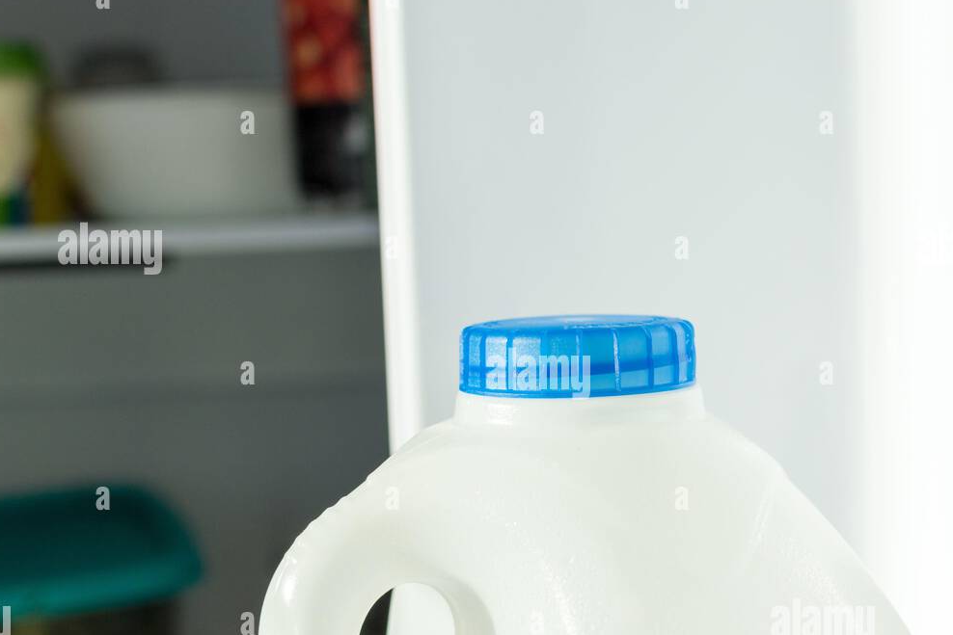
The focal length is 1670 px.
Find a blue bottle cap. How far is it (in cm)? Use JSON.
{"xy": [576, 357], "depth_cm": 29.3}
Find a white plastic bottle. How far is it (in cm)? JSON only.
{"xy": [597, 597], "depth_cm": 28.6}
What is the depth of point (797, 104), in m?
0.384
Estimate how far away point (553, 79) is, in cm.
37.6
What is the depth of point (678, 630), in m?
0.286
